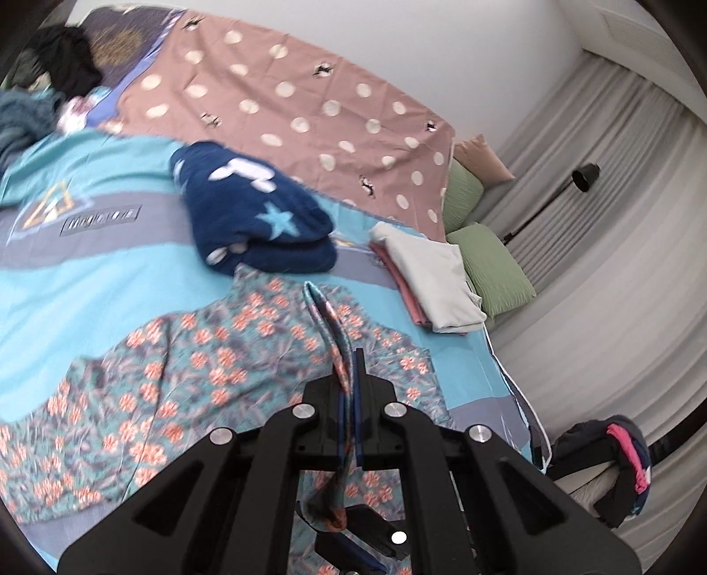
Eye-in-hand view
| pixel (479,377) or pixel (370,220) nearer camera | pixel (479,377) |
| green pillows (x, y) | (490,266) |
